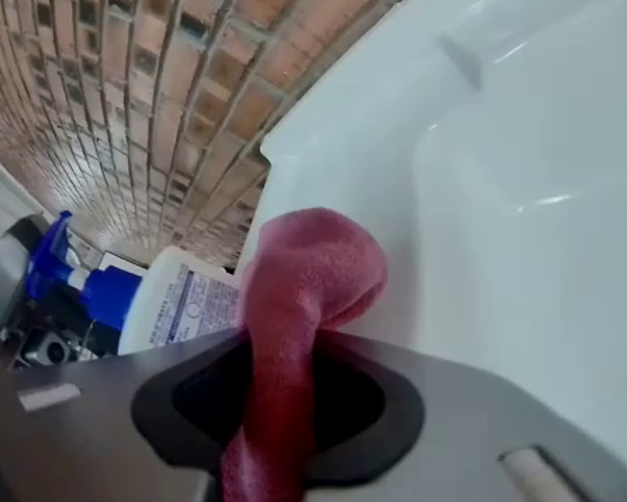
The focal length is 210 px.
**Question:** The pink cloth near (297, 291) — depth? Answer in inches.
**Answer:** 3.7 in.

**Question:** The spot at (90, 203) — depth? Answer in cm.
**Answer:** 75.0 cm.

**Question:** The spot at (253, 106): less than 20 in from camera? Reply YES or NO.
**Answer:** YES.

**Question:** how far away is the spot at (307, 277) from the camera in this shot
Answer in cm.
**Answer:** 9.7 cm.

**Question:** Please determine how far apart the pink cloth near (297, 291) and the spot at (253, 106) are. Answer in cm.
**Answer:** 29.4 cm.

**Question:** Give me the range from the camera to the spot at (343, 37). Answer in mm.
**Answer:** 165 mm.

